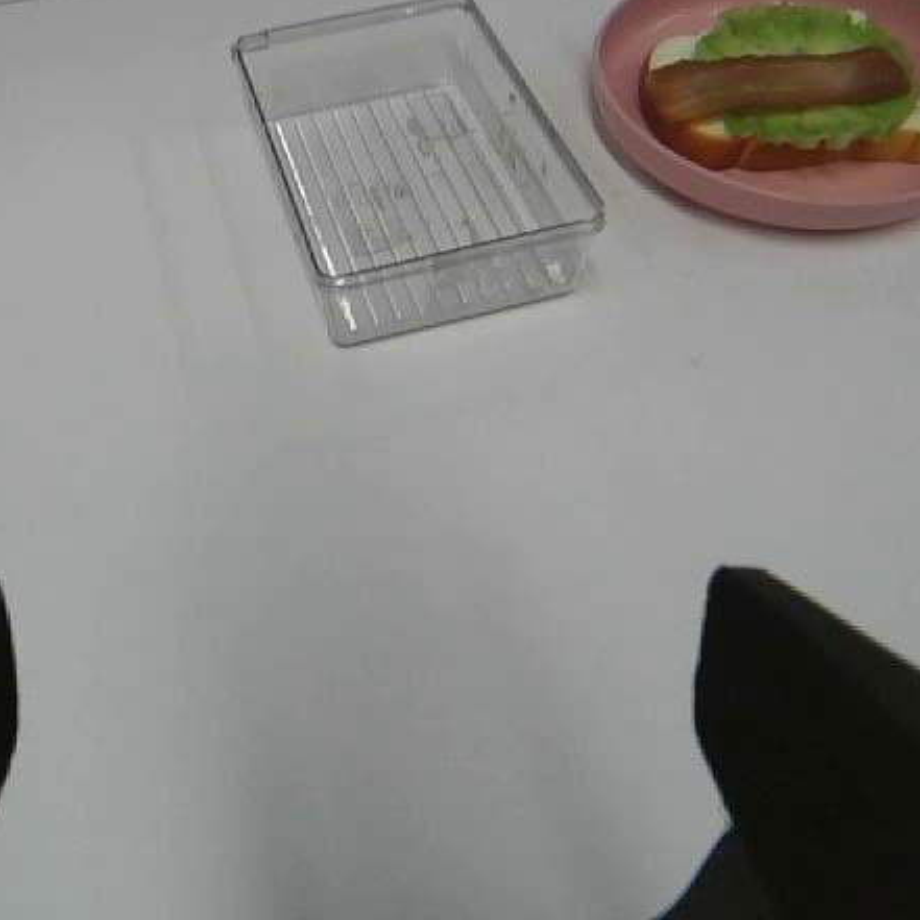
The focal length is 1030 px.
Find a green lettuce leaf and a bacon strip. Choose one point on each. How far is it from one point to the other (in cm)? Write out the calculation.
Green lettuce leaf: at (777, 28), depth ≈ 56.3 cm
Bacon strip: at (687, 90), depth ≈ 53.5 cm
Difference across the image ≈ 7.0 cm
Depth difference = 56.3 - 53.5 = 2.8 cm
Straight-line distance = sqrt(difference across the image^2 + depth difference^2) = sqrt(7.0^2 + 2.8^2) = 7.5 cm
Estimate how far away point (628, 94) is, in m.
0.568
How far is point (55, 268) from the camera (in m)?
0.509
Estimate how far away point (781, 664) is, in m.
0.101
